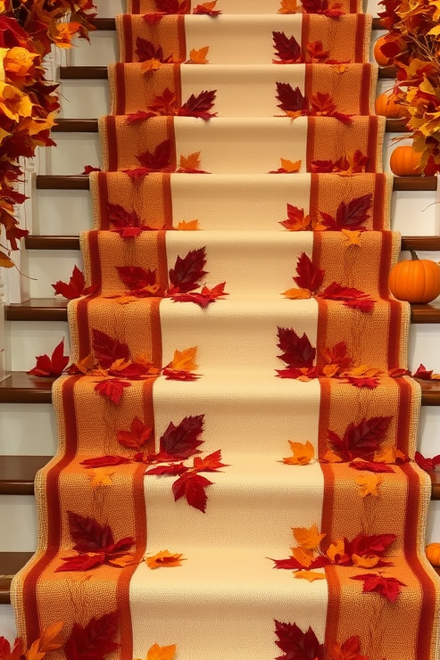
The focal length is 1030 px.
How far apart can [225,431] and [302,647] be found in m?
0.57

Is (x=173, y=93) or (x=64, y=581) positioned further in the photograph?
(x=173, y=93)

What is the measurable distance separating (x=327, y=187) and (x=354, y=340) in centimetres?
52

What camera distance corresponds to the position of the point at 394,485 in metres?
2.09

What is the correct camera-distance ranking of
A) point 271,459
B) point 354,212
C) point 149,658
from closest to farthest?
point 149,658 → point 271,459 → point 354,212

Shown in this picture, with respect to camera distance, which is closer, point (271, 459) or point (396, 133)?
point (271, 459)

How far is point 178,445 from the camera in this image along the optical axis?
2263mm

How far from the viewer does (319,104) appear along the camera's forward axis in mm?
3076

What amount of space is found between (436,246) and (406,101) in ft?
1.63

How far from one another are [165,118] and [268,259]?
0.59m

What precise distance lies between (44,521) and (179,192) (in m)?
1.05

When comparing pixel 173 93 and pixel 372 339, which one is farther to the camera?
pixel 173 93

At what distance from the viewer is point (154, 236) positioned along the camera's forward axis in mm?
2648

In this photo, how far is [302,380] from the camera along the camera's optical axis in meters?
2.36

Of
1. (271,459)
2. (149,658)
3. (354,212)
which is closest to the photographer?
(149,658)

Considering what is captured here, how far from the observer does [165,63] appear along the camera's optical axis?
3.21m

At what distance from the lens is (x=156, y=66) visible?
314 cm

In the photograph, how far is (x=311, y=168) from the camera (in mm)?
2911

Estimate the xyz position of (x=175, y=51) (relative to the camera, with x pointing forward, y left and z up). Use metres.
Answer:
(3.27, 0.14, 0.84)

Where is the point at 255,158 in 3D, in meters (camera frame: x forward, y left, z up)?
(2.96, -0.10, 0.47)

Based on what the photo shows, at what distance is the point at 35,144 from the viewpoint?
207 centimetres

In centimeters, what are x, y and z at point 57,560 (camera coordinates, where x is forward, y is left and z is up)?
(204, 33, -46)

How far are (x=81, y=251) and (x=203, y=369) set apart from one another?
50cm
